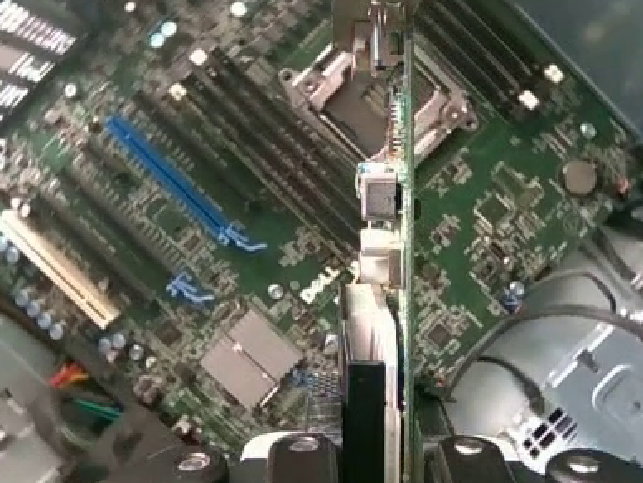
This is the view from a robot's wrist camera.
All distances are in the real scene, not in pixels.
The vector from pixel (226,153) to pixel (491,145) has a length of 154 millimeters.
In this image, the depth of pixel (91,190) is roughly 378 millimeters.
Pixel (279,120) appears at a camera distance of 370 millimeters.
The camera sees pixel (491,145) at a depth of 375 millimeters.
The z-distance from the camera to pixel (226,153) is 375 millimeters.
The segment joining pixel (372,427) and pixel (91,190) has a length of 295 millimeters.
